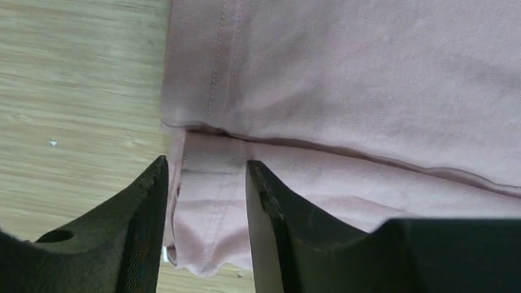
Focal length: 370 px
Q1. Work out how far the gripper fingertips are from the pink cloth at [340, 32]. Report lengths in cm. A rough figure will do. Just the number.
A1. 7

